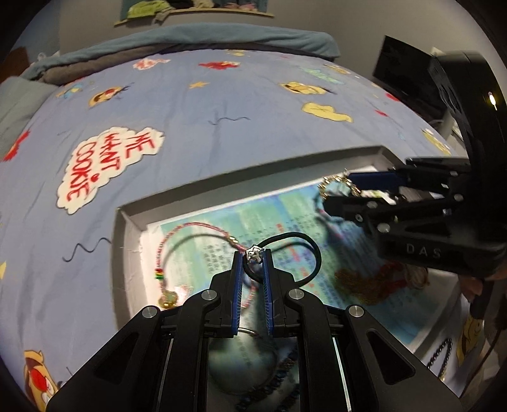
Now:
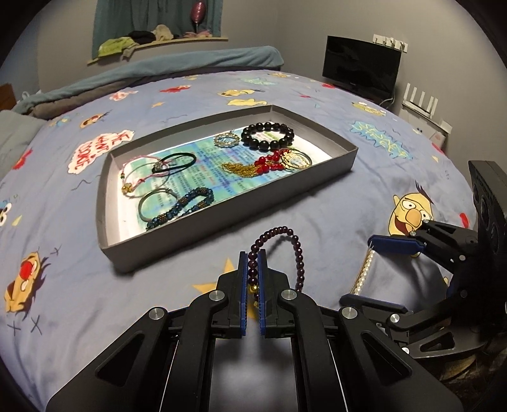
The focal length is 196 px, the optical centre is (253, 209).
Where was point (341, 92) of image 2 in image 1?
[404, 107]
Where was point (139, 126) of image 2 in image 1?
[172, 126]
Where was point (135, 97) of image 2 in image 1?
[166, 68]
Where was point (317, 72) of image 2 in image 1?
[367, 70]
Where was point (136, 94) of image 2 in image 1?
[167, 64]
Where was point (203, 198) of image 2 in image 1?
hidden
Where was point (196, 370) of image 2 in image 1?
on the gripper
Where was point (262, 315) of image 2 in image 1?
on the gripper
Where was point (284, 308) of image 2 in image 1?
on the gripper
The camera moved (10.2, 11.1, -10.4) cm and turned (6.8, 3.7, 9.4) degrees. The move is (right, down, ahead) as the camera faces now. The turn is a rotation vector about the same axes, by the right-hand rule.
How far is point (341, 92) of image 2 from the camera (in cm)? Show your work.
Same point in image 1: (404, 107)
Lens distortion: too large to triangulate
Estimated depth: about 70.8 cm
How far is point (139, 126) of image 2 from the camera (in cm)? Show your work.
Same point in image 1: (172, 126)
Lens distortion: too large to triangulate
Estimated depth: about 34.4 cm
